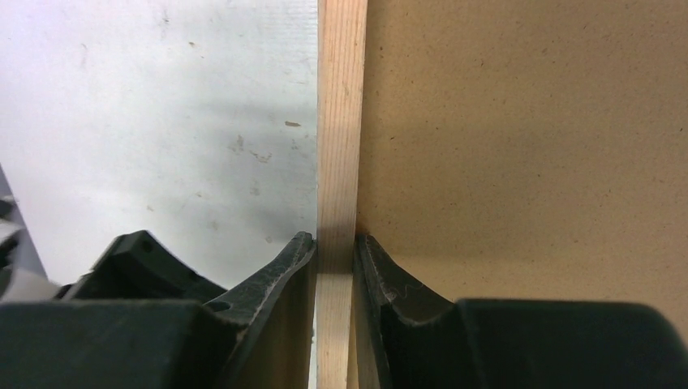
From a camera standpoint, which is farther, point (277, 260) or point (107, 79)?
point (107, 79)

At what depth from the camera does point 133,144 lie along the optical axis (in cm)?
32.5

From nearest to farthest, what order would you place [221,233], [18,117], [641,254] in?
[641,254]
[221,233]
[18,117]

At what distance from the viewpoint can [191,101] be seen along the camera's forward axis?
0.928 feet

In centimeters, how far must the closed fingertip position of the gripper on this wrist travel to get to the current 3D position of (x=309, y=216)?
14.2

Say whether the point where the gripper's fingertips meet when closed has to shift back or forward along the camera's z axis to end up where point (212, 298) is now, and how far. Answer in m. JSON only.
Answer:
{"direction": "forward", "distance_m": 0.059}

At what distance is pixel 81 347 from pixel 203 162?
0.293m

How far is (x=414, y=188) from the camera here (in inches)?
5.95

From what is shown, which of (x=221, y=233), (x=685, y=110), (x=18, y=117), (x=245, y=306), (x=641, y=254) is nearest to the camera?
(x=245, y=306)

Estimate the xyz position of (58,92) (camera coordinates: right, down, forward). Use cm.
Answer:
(-26.9, -9.7, 33.1)

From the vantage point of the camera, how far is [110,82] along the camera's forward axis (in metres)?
0.304

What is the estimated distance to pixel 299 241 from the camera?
126mm

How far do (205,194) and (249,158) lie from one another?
0.215 ft

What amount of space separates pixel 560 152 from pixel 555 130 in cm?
1.1

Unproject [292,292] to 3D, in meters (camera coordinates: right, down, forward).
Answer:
(-0.011, 0.023, 0.081)

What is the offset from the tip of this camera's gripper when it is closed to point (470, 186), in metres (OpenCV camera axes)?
(0.060, -0.021, 0.005)

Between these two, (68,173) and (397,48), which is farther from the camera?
(68,173)

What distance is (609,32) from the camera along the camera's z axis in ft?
0.419

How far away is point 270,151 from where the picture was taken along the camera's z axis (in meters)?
0.277

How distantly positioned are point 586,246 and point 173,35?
0.993 feet

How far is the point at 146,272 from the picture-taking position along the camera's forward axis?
191 mm

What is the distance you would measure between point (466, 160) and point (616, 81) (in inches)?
2.51

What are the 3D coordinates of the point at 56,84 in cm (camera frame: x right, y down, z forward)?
(-26.9, -10.4, 32.8)

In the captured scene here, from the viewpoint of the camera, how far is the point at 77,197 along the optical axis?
0.389 m

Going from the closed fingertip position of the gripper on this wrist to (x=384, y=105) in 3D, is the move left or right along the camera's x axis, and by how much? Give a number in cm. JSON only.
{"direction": "right", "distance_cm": 2.0}

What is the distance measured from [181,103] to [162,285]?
0.159m

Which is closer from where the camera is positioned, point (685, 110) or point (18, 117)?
point (685, 110)
